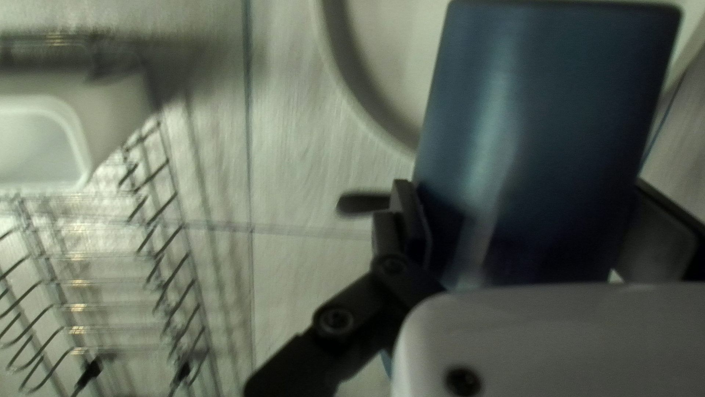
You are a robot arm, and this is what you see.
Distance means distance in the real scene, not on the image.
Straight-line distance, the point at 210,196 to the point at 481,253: ten inches.
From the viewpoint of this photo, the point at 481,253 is five inches away.
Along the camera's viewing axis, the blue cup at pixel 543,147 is four inches out.
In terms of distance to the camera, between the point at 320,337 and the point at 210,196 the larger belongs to the point at 210,196.
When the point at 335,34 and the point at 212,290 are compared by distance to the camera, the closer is the point at 335,34.
